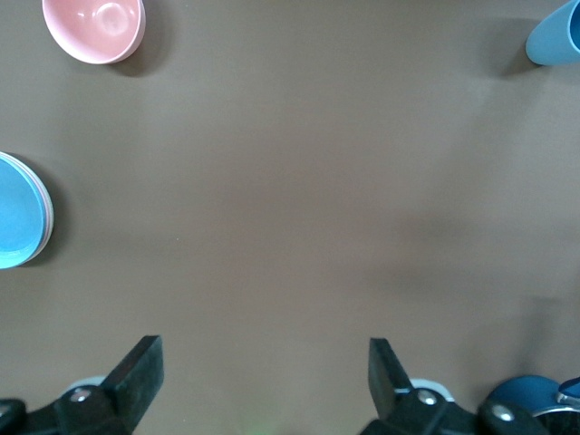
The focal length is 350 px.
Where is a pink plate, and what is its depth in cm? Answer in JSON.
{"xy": [95, 31], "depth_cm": 51.1}
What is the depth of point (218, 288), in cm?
61.2
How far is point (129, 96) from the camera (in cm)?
54.5
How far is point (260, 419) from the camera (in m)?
0.675
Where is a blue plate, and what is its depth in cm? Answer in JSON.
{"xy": [24, 201], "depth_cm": 57.8}
